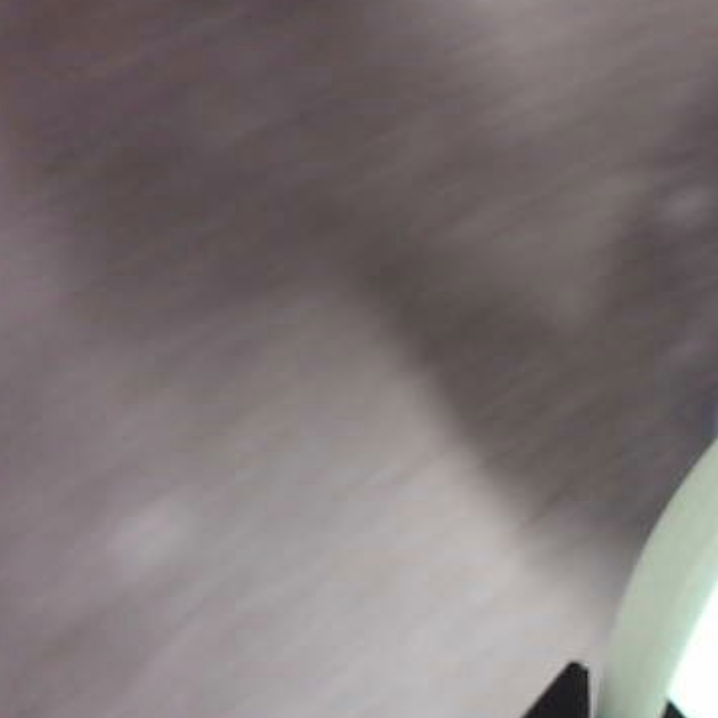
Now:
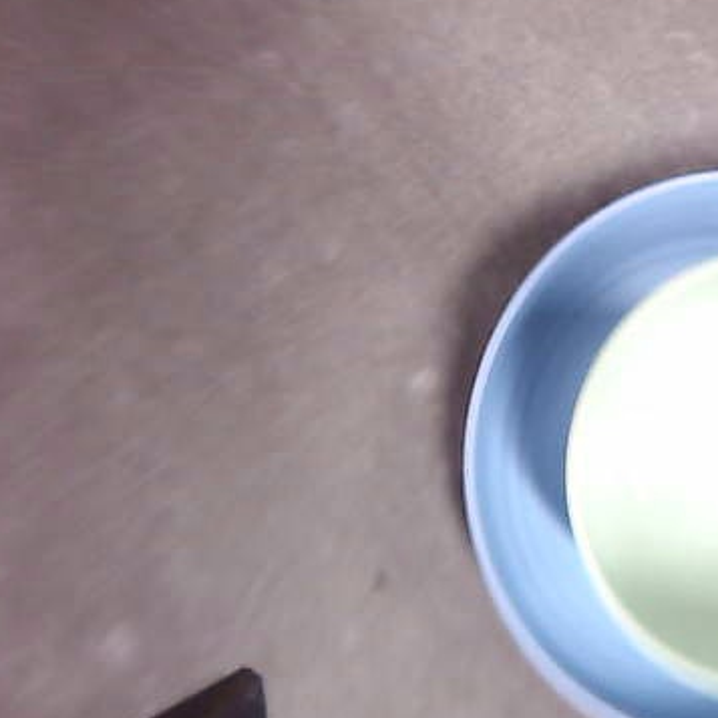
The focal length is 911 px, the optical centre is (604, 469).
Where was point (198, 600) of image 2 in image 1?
[265, 497]
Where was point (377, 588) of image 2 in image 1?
[532, 524]
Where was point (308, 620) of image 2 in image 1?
[425, 555]
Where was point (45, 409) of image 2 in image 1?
[58, 137]
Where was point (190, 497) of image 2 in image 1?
[276, 333]
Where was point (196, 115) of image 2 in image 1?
out of view
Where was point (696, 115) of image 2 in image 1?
out of view
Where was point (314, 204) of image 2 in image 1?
out of view
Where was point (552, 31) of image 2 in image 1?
out of view
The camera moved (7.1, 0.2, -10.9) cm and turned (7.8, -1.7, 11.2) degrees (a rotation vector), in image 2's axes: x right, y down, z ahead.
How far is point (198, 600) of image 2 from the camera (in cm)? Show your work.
Match in image 1: (265, 497)
Lens distortion: small
Corrected for the turn = (265, 497) rotated by (-7.8, 1.7, -11.2) degrees = (314, 684)
Shift in x = 314 - 198 = 116 px
Pixels from centre = 314 - 604 = -290 px
Depth = (focal length × move right - pixels from centre × move ahead) / shift = (911 × 7.1 - (-290) × (-10.9)) / 116 = (6468.1 - 3161) / 116 = 3307.1 / 116 = 28.5 cm
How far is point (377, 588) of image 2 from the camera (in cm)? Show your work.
Match in image 1: (532, 524)
Lens distortion: small
Corrected for the turn = (532, 524) rotated by (-7.8, 1.7, -11.2) degrees = (582, 660)
Shift in x = 582 - 377 = 205 px
Pixels from centre = 582 - 604 = -22 px
Depth = (focal length × move right - pixels from centre × move ahead) / shift = (911 × 7.1 - (-22) × (-10.9)) / 205 = (6468.1 - 239.8) / 205 = 6228.3 / 205 = 30.4 cm
